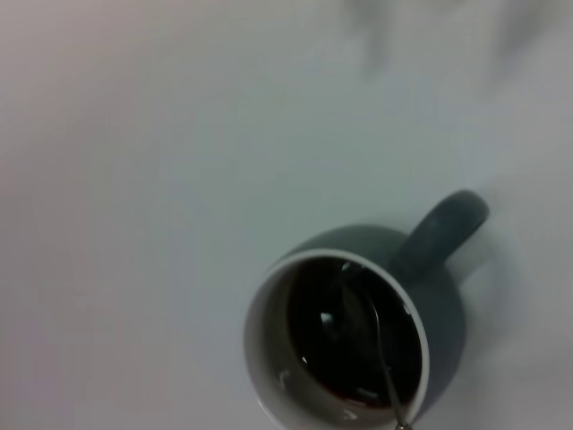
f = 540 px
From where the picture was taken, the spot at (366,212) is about 24.1 centimeters away.
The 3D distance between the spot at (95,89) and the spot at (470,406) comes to 24.3 centimeters.
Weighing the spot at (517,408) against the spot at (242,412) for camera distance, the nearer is the spot at (517,408).
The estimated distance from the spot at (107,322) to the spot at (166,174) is 9.1 centimeters.
